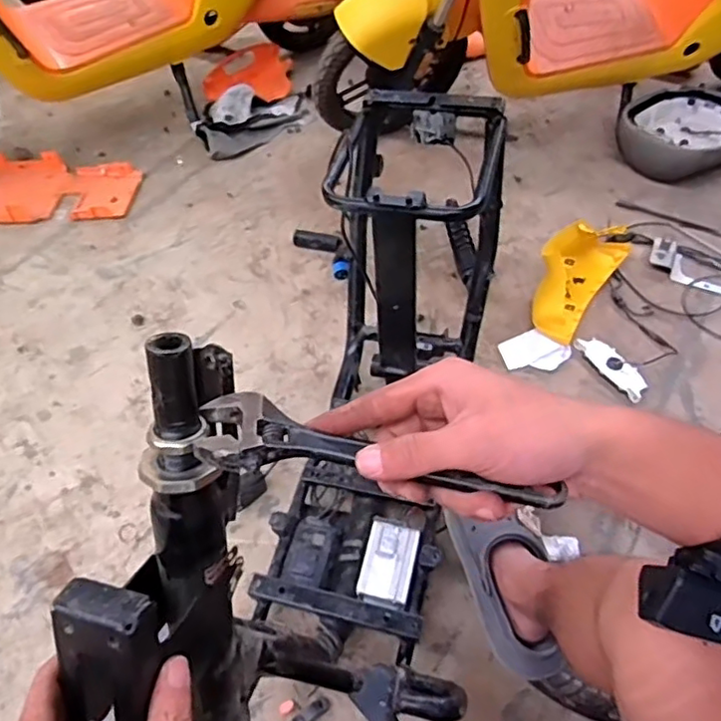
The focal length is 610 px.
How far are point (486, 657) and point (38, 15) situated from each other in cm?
170.7

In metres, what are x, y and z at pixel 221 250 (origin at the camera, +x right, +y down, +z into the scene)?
(-0.305, -0.242, 1.348)

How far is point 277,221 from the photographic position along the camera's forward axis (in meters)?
1.430

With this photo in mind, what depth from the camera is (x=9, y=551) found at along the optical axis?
92.3cm

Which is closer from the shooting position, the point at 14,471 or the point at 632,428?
the point at 632,428

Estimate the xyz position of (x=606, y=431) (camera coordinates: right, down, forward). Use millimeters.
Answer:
(118, 34, 293)

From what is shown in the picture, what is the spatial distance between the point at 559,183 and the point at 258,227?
745 millimetres

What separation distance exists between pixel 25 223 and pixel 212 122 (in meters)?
0.531

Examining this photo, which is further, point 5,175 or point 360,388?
point 5,175

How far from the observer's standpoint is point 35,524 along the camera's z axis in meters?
0.948

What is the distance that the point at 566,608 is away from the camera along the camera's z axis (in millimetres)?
532

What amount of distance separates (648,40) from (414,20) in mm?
605

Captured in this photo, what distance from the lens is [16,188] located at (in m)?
1.493

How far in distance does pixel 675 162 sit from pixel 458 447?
1.503 m

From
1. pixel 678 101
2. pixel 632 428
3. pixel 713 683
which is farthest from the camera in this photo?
pixel 678 101

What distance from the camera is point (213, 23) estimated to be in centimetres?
158.6

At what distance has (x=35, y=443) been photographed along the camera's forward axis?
1042 mm

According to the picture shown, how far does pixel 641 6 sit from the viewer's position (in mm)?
1517

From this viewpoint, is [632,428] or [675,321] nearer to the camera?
[632,428]

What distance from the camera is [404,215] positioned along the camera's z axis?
773 millimetres

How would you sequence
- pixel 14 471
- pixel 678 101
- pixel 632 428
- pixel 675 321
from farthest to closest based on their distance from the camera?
pixel 678 101 → pixel 675 321 → pixel 14 471 → pixel 632 428

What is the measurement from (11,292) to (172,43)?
0.764m

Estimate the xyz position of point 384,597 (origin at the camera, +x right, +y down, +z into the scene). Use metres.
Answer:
(0.032, 0.310, 0.804)
